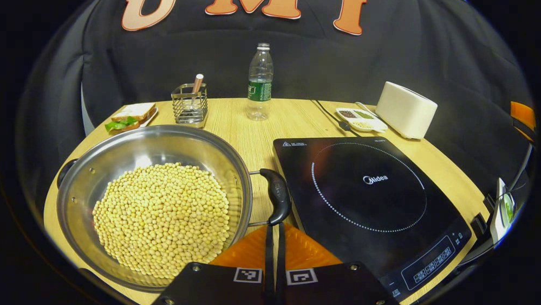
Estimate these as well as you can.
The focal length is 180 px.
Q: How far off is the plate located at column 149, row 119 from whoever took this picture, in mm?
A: About 400 mm.
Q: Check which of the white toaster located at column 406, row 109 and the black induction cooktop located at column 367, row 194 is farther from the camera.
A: The white toaster sits farther back.
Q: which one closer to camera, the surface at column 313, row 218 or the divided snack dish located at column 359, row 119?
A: The surface at column 313, row 218 is nearer the lens.
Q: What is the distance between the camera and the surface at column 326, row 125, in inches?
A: About 18.9 in.
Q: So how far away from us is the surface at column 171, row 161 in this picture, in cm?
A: About 26.7 cm.
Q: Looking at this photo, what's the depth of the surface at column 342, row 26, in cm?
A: Somewhere near 51.0 cm.
